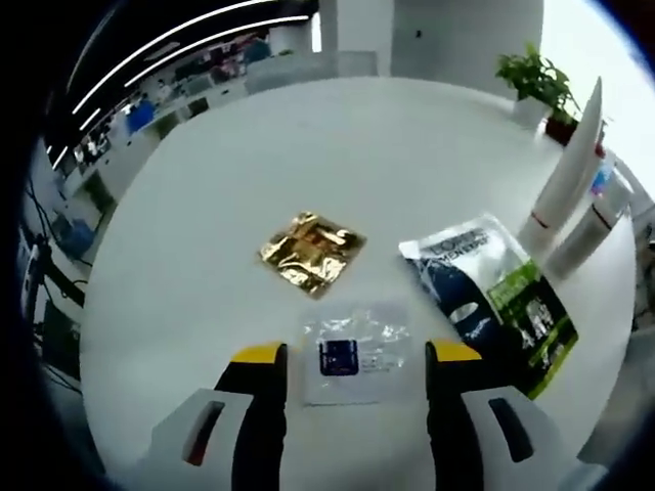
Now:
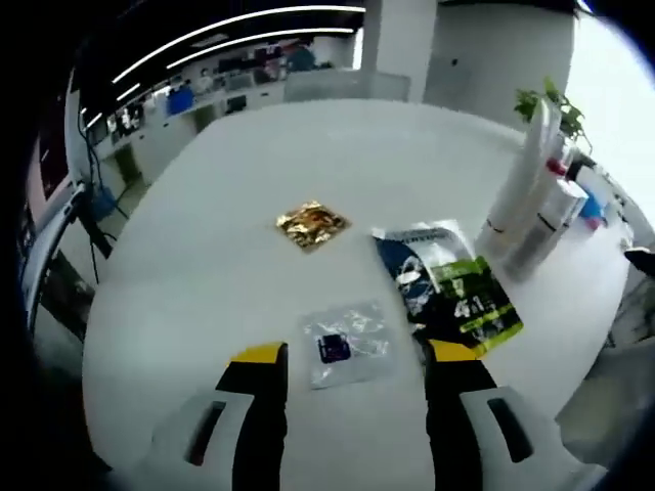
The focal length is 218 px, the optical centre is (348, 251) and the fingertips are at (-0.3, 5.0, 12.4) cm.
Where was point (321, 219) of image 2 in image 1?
[324, 240]
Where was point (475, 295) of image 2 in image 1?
[535, 314]
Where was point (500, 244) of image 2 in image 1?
[546, 241]
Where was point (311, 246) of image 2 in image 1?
[320, 285]
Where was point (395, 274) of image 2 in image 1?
[449, 311]
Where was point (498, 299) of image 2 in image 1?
[556, 312]
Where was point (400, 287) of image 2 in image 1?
[457, 327]
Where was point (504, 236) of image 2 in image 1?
[550, 232]
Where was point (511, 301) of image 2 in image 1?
[567, 311]
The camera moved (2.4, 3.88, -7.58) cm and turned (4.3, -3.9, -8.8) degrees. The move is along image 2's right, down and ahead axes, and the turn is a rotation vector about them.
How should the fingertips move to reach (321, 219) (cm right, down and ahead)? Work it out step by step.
Match in image 1: (324, 240)
Lens distortion: small
Corrected for the turn = (324, 240) rotated by (-4.3, 3.9, 8.8) degrees = (340, 254)
Disparity in y = 254 - 219 = 35 px
Pixels from centre = 254 - 251 = 3 px
Depth = (focal length * move down - pixels from centre * move ahead) / disparity = (218 * 3.88 - 3 * (-7.58)) / 35 = (845.84 - (-22.74)) / 35 = 868.58 / 35 = 24.8 cm
Right of the camera = (x - centre x) * depth / focal length = (321 - 348) * 24.8 / 218 = -3.1 cm
Down from the camera = (y - centre y) * depth / focal length = (219 - 251) * 24.8 / 218 = -3.6 cm
Offset = (right, down, depth) - fingertips = (-3.1, -3.6, 24.8) - (-0.3, 5.0, 12.4) = (-2.8, -8.6, 12.4) cm
Would the fingertips close on that exact spot? no
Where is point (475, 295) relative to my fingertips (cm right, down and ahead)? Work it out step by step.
Match in image 1: (535, 314)
Lens distortion: too large to triangulate
Estimated depth: about 17.8 cm
Right of the camera: about 12.0 cm
Down from the camera: about 4.1 cm
Offset = (right, down, depth) - fingertips = (12.0, 4.1, 17.8) - (-0.3, 5.0, 12.4) = (12.3, -0.9, 5.4) cm
Would the fingertips close on that exact spot? no
